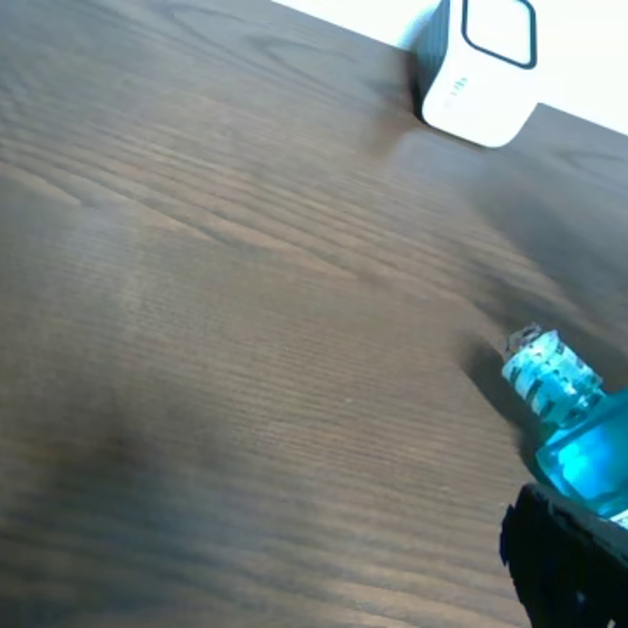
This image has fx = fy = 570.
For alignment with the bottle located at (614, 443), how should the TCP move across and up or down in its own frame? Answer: right: 17.1 cm / down: 9.0 cm
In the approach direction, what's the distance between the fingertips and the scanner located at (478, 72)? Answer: 39.3 cm
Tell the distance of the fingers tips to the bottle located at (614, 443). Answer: 23.3 cm
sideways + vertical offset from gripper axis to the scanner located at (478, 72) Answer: right: 18.5 cm / up: 5.0 cm
